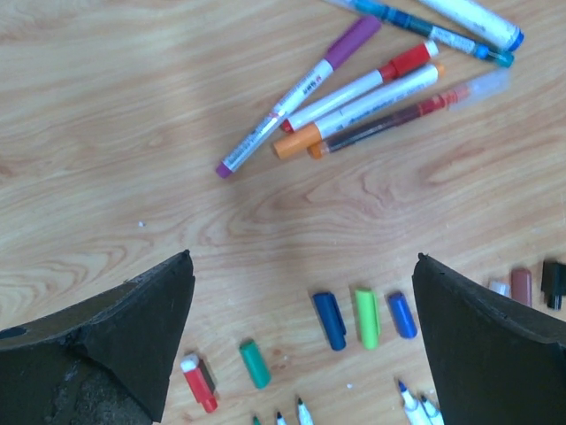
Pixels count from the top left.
> is the spot at pixel (445, 118) closer than 46 centimeters to the camera
Write 1 for yes and 0 for no.
1
> I'm checking: the spot at pixel (552, 253) further than 40 centimeters from the camera? Write 1 for yes and 0 for no.
0
> Can you measure the spot at pixel (445, 118) to the spot at pixel (389, 139)? Use a full sentence.
The segment joining the spot at pixel (445, 118) and the spot at pixel (389, 139) has a length of 4.2 centimeters.
